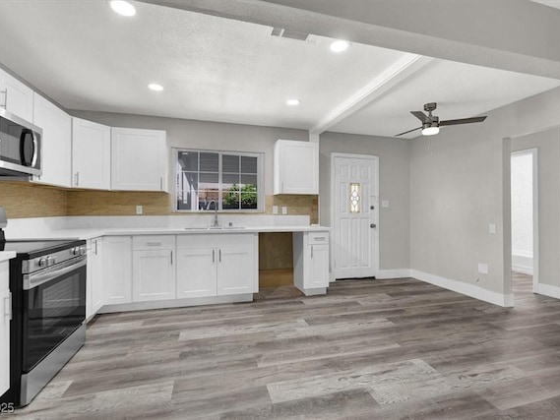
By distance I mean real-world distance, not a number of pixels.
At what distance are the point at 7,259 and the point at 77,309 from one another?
2.93ft

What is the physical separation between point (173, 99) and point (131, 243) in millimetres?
1761

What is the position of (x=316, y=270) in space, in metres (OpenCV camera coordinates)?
(0.50, 0.84, 3.90)

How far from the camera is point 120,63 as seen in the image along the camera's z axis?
251 centimetres

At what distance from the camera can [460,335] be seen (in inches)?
106

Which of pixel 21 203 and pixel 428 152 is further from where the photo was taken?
pixel 428 152

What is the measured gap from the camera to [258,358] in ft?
7.33

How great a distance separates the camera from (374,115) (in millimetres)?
3933

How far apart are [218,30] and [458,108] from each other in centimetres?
320

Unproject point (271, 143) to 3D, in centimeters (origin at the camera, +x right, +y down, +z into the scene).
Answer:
(-14, -104, 437)

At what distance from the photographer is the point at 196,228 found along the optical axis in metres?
3.83

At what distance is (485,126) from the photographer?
3.84 meters

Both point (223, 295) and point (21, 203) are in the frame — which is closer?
point (21, 203)

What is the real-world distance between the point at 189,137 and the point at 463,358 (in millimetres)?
3971

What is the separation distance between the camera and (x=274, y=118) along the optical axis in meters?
4.00

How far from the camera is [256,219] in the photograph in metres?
4.28

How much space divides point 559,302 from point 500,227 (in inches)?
49.7

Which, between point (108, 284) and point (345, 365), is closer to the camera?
point (345, 365)

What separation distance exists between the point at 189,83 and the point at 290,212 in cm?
235

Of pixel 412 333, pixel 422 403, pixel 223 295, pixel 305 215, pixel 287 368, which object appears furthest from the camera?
pixel 305 215

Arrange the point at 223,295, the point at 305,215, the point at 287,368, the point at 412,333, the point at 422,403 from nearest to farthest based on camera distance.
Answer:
the point at 422,403 < the point at 287,368 < the point at 412,333 < the point at 223,295 < the point at 305,215

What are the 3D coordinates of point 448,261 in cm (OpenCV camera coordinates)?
(258, 78, 438)

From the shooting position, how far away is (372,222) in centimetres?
495
